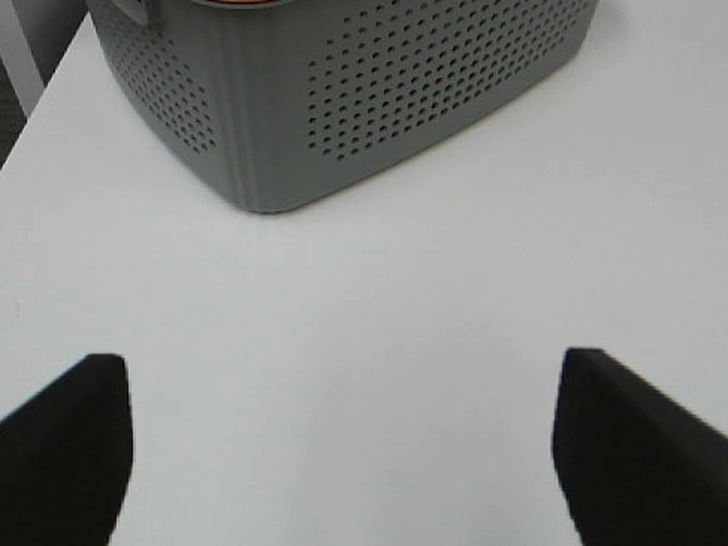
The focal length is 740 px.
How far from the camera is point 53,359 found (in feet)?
1.335

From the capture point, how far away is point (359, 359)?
0.413 m

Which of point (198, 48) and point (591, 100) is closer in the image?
point (198, 48)

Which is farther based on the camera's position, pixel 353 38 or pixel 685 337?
pixel 685 337

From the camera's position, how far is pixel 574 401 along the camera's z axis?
11.6 centimetres

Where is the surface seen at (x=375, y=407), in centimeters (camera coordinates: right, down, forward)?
(0.6, 7.0, 39.6)

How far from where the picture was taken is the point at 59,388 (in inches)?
4.04

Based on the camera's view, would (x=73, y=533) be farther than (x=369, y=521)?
No

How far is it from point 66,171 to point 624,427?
468 mm

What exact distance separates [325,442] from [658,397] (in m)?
0.296

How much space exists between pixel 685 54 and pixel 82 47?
48.4 cm

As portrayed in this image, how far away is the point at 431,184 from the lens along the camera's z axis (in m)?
0.495

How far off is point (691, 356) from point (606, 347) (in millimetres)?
46

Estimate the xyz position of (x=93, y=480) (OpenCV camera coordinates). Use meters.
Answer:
(-0.038, 0.029, 0.106)

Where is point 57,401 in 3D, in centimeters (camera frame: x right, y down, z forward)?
(-4.0, 1.7, 9.9)

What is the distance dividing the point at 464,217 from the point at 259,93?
0.167 meters

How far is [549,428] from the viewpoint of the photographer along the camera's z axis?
392 millimetres

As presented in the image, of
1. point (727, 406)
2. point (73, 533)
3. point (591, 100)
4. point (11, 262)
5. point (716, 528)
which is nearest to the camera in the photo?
point (716, 528)

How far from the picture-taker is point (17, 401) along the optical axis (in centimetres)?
39.1

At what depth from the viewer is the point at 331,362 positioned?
41.1 cm

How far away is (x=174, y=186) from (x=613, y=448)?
1.392ft

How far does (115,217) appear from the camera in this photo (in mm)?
470

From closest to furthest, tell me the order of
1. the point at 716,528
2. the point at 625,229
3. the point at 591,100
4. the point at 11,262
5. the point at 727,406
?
1. the point at 716,528
2. the point at 727,406
3. the point at 11,262
4. the point at 625,229
5. the point at 591,100
